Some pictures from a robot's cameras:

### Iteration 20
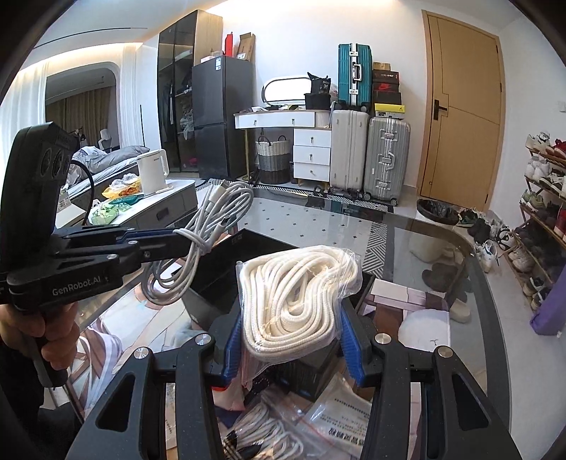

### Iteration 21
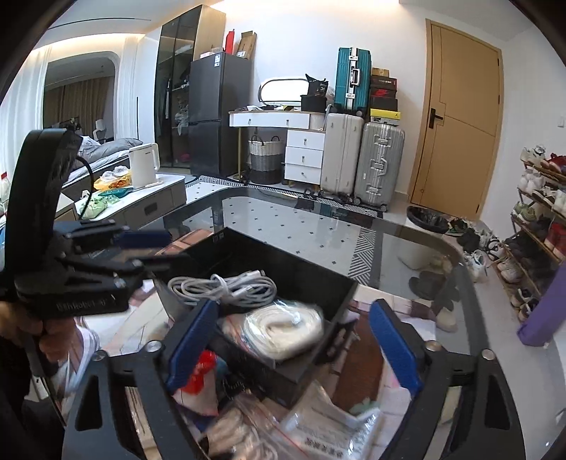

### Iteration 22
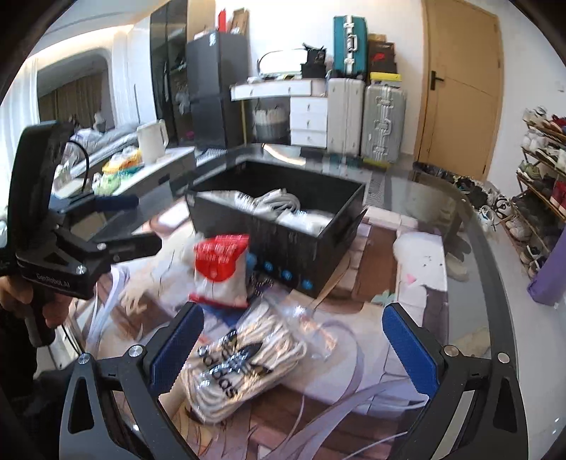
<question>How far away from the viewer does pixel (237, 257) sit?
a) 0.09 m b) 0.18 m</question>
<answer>b) 0.18 m</answer>
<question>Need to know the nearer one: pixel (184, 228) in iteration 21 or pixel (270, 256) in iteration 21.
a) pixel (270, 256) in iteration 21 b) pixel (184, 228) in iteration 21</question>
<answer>a) pixel (270, 256) in iteration 21</answer>
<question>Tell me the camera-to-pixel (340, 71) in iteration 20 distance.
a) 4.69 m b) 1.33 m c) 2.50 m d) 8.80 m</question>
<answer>b) 1.33 m</answer>
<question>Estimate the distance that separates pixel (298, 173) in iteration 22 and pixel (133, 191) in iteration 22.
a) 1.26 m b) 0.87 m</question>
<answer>b) 0.87 m</answer>
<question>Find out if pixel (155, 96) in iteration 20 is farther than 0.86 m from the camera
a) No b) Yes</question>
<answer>b) Yes</answer>
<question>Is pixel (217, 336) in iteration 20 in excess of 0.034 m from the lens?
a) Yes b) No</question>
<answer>a) Yes</answer>
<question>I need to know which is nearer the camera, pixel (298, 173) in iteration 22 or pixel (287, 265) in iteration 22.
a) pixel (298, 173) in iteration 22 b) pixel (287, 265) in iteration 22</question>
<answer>b) pixel (287, 265) in iteration 22</answer>
